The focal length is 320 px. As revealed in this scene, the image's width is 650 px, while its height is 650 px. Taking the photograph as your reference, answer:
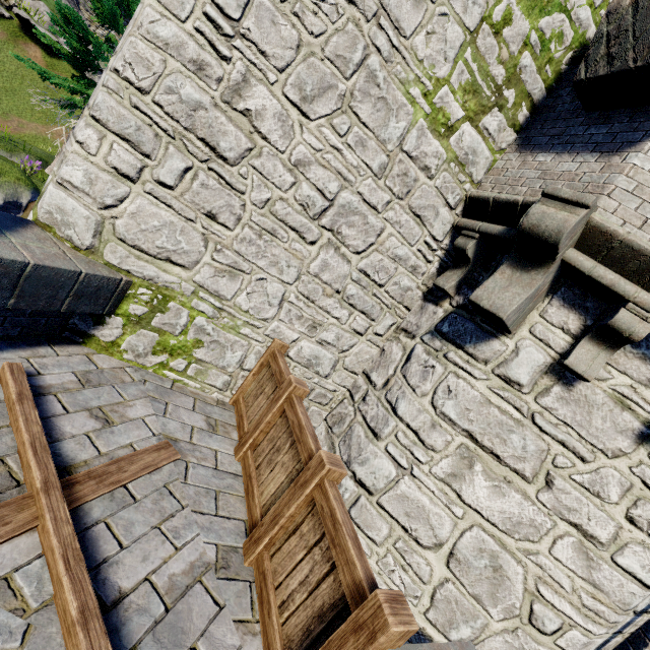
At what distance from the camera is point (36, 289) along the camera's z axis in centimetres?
297

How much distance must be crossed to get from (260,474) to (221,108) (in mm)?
3884

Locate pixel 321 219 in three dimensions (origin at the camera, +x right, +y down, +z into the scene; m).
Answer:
(-0.05, -1.34, 4.15)

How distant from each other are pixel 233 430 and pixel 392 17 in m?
5.17

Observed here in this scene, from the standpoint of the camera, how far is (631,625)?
4.20m

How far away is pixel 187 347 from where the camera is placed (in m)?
4.30

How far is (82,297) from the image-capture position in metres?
3.39

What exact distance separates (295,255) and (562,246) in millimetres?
2953

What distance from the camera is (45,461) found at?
2.41 m

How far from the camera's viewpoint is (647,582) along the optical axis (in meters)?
3.59

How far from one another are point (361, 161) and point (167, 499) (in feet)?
13.7

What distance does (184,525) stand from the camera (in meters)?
2.82

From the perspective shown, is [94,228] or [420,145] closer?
[94,228]

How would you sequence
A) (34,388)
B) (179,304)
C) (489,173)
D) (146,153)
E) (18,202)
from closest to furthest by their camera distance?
(34,388), (146,153), (179,304), (489,173), (18,202)

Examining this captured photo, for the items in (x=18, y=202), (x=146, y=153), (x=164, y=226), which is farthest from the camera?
(x=18, y=202)

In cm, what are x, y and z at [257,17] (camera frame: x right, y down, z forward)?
(-65, -297, 314)

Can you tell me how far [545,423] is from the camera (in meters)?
3.77

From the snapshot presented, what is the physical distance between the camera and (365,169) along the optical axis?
13.3 ft

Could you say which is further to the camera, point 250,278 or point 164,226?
point 250,278

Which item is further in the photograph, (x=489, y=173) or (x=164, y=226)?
(x=489, y=173)

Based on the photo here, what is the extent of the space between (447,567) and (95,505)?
3984 millimetres

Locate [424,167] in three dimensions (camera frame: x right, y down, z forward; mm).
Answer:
(1306, -2082, 4285)

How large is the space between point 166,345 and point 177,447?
4.39 feet
